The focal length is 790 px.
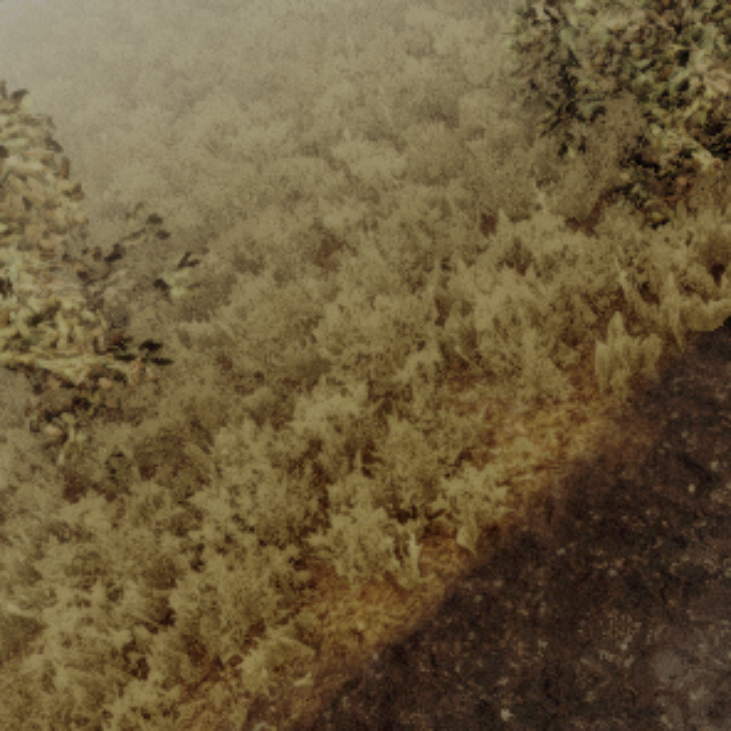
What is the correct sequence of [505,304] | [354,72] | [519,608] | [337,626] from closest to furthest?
1. [519,608]
2. [337,626]
3. [505,304]
4. [354,72]

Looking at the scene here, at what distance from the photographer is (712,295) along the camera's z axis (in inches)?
194

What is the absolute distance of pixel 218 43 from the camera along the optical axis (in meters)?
11.1

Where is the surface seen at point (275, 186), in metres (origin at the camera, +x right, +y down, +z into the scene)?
(-0.78, -1.61, 7.05)

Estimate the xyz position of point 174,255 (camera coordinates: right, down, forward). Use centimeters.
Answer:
(-165, -98, 699)

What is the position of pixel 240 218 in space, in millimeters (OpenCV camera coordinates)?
(-1045, -1270, 6788)

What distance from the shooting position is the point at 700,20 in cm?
476

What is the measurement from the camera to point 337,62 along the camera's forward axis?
351 inches

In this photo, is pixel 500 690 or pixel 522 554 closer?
pixel 500 690

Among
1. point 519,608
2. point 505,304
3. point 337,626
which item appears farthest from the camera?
point 505,304

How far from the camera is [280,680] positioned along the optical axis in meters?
4.31

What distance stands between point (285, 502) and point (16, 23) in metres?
13.8

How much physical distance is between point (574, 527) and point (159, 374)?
2.99 meters

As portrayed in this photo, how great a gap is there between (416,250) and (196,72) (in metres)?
5.84

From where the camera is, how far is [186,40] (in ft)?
35.3

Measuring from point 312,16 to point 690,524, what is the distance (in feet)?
30.7

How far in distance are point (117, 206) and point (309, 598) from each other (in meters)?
5.59

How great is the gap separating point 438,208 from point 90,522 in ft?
11.0

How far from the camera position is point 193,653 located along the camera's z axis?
460cm

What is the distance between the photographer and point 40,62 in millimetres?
12327

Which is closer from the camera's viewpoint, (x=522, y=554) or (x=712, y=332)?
(x=522, y=554)

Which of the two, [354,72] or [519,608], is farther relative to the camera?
[354,72]

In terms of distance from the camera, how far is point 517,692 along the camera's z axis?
3.85 meters
